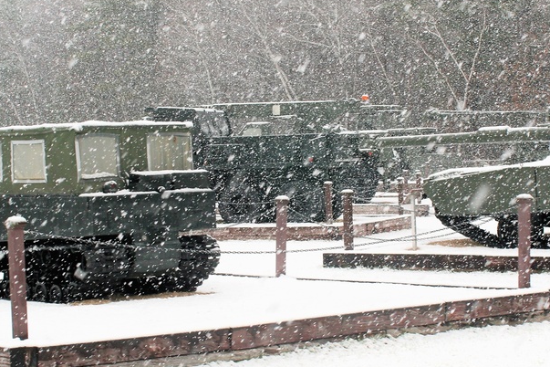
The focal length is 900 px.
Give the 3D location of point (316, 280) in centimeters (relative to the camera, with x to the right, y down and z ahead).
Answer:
(46, 109, 1015)

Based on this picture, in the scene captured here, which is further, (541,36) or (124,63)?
(124,63)

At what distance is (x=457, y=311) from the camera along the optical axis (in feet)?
26.9

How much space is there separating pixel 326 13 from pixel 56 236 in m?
29.2

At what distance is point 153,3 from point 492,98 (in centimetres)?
1561

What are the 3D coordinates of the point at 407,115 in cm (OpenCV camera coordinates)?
(514, -264, 3498)

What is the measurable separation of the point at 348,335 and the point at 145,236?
2748 millimetres

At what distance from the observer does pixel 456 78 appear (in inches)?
1328

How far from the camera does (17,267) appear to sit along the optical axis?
691 cm

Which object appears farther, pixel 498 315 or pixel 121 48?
pixel 121 48

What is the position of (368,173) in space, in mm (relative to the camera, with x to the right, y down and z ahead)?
(2211, -247, 21214)

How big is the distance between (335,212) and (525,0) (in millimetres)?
17644

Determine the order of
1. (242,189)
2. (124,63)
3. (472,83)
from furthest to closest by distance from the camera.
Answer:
(124,63), (472,83), (242,189)

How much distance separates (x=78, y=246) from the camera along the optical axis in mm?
9269

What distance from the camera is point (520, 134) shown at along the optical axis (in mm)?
15787

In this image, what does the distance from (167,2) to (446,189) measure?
2797 cm

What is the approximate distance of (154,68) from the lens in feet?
131

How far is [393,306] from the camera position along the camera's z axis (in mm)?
7932

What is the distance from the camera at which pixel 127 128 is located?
9.73 metres

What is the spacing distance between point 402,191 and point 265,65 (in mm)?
17585

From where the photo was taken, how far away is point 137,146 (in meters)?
9.84

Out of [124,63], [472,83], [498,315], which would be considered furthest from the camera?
[124,63]

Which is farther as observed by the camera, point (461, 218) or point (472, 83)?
point (472, 83)
